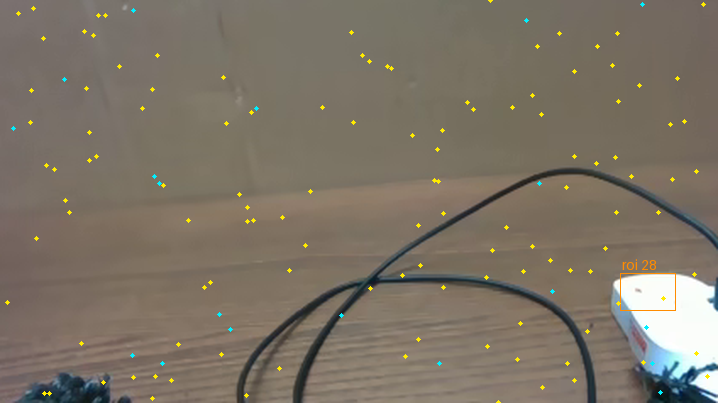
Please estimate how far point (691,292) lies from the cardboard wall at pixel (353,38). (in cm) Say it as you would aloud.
forty-one centimetres
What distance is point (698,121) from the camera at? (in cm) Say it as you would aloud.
fifty-nine centimetres
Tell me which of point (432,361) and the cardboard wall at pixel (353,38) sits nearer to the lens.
point (432,361)
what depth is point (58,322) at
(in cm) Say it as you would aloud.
forty-six centimetres
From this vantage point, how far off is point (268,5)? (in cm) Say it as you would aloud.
fifty-seven centimetres
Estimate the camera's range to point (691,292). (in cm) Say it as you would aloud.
thirty-one centimetres
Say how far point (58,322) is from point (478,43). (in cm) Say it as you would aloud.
forty-seven centimetres
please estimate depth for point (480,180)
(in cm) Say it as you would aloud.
sixty-two centimetres
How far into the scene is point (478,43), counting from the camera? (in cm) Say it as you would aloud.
fifty-seven centimetres
